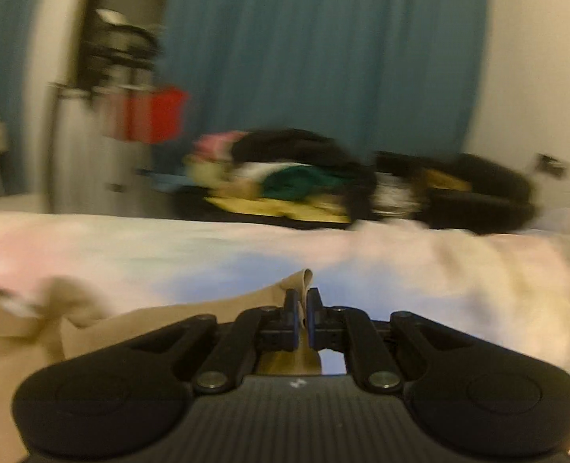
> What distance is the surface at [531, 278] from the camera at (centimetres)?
About 38cm
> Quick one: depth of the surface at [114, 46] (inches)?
About 26in
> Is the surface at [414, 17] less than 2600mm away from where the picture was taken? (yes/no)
Yes
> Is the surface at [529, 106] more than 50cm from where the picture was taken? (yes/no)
Yes
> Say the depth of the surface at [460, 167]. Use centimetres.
About 149cm
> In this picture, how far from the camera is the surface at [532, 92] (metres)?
About 1.03m
